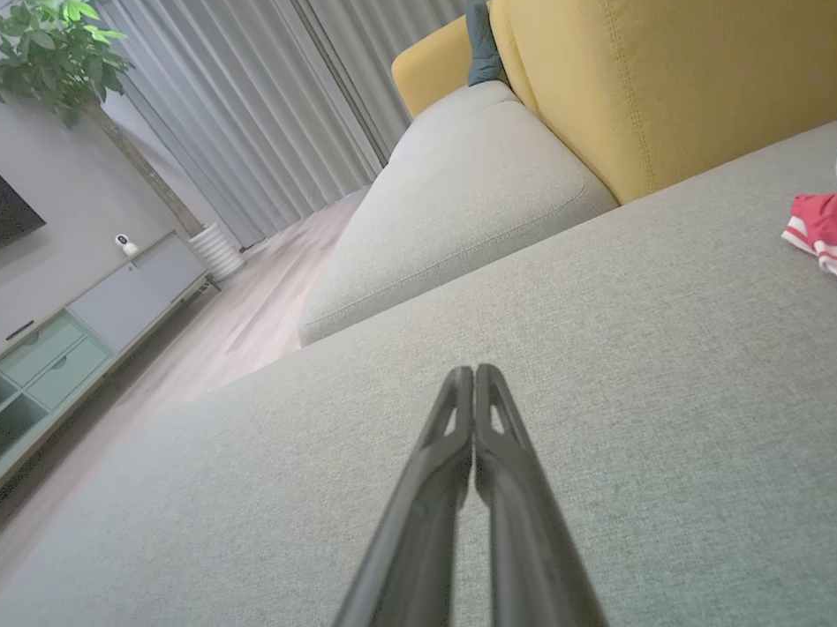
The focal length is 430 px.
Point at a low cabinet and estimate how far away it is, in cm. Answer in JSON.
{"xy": [37, 363], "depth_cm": 188.0}
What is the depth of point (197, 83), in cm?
331.0
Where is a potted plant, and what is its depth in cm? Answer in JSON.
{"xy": [54, 53], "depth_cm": 244.5}
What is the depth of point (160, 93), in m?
3.34
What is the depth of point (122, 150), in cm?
298.0
